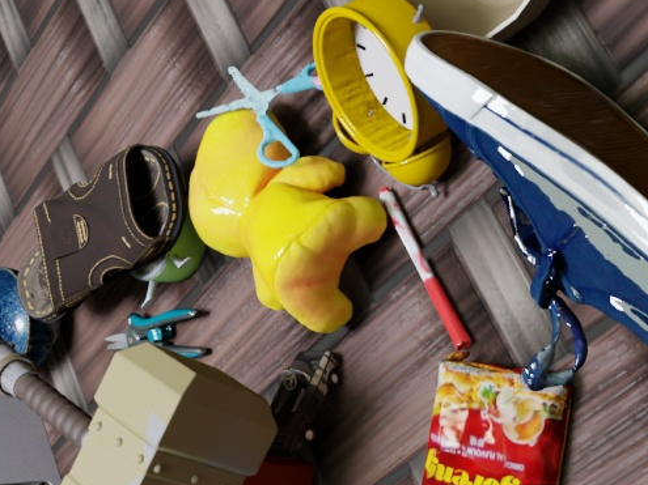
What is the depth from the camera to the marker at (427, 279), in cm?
87.5
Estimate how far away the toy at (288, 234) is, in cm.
94.0
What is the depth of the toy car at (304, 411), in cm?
93.8
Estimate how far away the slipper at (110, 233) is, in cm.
105.6
